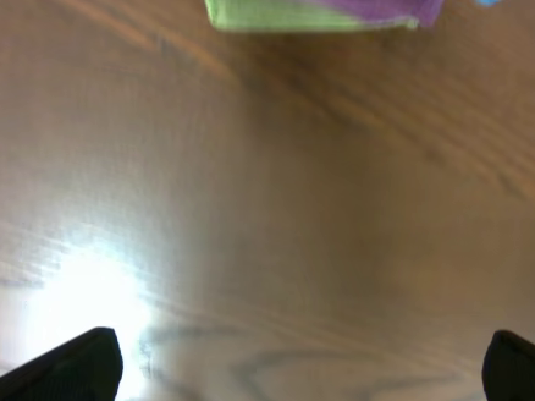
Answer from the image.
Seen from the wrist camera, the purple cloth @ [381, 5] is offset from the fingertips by 0.050 m to the right.
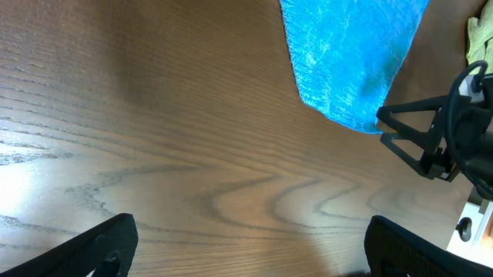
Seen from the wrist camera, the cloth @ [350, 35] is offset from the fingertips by 0.133 m to the right.
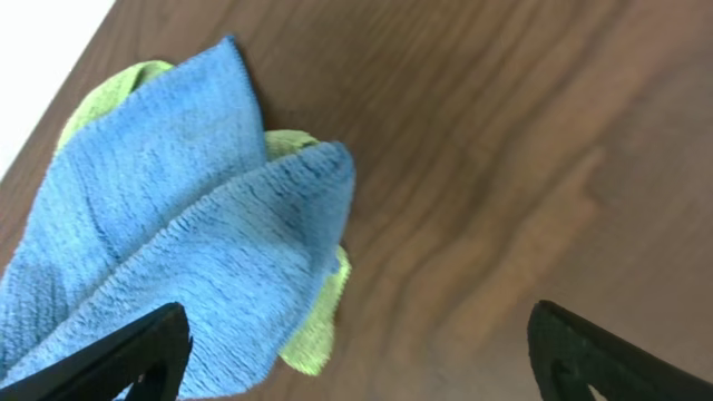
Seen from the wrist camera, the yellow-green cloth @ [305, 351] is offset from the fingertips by 0.022 m to the left.
